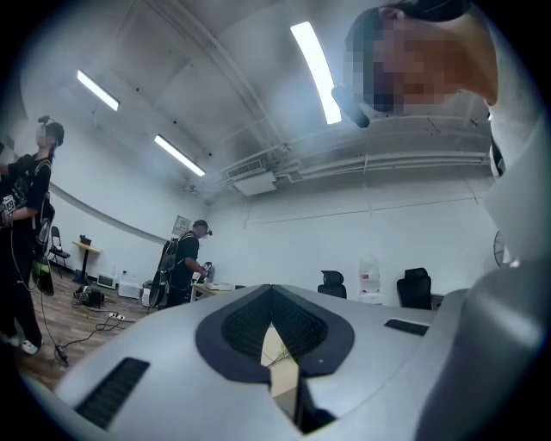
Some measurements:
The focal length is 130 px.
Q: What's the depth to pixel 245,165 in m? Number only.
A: 2.47
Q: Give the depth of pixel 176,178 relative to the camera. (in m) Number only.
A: 3.22
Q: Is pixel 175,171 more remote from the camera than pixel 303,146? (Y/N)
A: Y
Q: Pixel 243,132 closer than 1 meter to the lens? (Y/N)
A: N
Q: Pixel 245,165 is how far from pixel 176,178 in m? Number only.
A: 2.46
